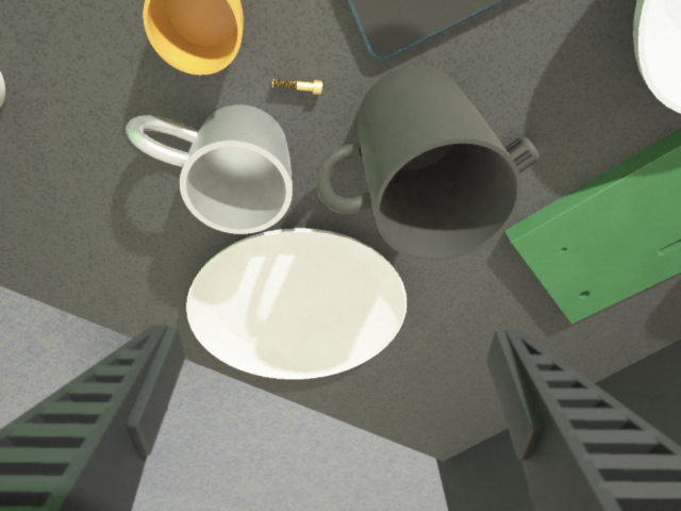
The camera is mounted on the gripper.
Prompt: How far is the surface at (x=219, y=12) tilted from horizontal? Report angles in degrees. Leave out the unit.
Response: 0

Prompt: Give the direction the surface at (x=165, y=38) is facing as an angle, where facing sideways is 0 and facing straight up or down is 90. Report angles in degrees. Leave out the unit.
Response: 3

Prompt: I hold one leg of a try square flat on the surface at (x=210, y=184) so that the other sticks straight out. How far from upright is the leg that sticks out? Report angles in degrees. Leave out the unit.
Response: 86

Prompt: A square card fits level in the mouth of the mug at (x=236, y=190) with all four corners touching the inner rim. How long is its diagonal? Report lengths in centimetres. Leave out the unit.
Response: 6.5

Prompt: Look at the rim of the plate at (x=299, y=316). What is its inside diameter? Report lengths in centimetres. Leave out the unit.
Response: 20.8

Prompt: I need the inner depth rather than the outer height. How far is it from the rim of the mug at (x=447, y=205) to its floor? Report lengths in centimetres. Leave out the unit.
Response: 10.3

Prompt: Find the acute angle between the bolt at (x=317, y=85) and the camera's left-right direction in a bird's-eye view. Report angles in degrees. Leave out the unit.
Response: 7

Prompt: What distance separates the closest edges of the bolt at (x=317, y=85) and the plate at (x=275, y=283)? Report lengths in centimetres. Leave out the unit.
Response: 11.0

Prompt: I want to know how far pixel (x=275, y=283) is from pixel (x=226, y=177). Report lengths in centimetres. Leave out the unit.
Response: 12.4

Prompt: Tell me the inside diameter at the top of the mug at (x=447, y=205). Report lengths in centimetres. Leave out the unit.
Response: 8.0

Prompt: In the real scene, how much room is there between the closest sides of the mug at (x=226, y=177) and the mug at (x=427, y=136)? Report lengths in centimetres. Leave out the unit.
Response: 1.6

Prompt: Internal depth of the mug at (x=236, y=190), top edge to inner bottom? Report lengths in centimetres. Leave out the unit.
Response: 5.3

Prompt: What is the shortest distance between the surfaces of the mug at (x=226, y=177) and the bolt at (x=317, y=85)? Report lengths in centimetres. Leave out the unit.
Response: 2.0

